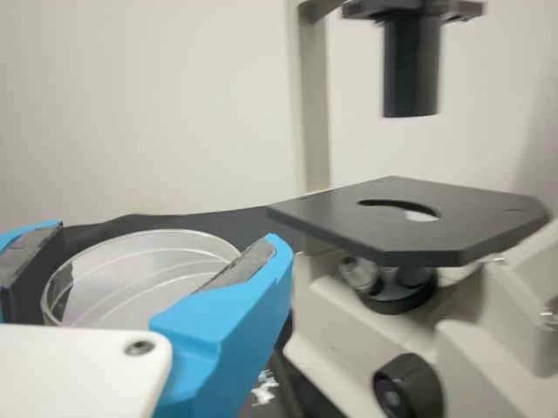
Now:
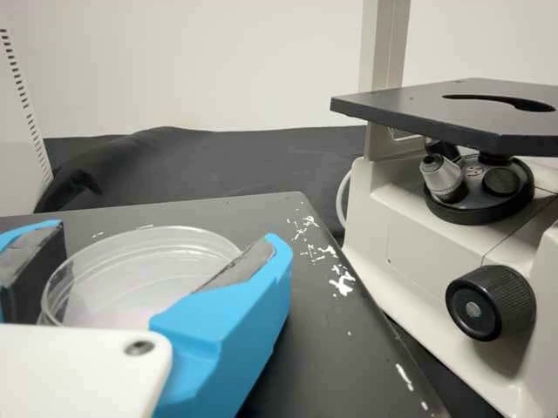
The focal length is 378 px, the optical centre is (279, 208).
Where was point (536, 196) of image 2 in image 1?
[440, 285]
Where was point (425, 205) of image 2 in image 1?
[355, 295]
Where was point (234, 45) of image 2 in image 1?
[195, 137]
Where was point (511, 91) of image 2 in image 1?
[413, 195]
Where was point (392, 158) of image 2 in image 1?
[327, 251]
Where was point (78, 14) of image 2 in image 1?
[46, 116]
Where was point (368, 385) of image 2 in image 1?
out of view
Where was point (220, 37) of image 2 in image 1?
[181, 130]
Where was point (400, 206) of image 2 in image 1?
[335, 297]
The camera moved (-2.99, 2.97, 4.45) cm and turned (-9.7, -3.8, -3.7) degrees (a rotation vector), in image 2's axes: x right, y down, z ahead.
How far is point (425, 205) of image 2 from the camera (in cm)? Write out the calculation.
Same point in image 1: (355, 295)
Lens distortion: small
Without the rotation = (355, 295) rotated by (9.7, 3.8, 3.7) degrees = (376, 236)
Shift in x = 376 - 425 = -49 px
Pixels from centre = 376 - 279 = 97 px
Depth = (focal length * move right - pixels from centre * move ahead) / shift = (378 * (-2.99) - 97 * 4.45) / (-49) = (-1130.22 - 431.65) / (-49) = -1561.87 / (-49) = 31.9 cm
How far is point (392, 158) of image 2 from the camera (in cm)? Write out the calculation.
Same point in image 1: (327, 251)
Lens distortion: small
Without the rotation = (327, 251) rotated by (9.7, 3.8, 3.7) degrees = (352, 191)
Shift in x = 352 - 392 = -40 px
Pixels from centre = 352 - 279 = 73 px
Depth = (focal length * move right - pixels from centre * move ahead) / shift = (378 * (-2.99) - 73 * 4.45) / (-40) = (-1130.22 - 324.85) / (-40) = -1455.07 / (-40) = 36.4 cm
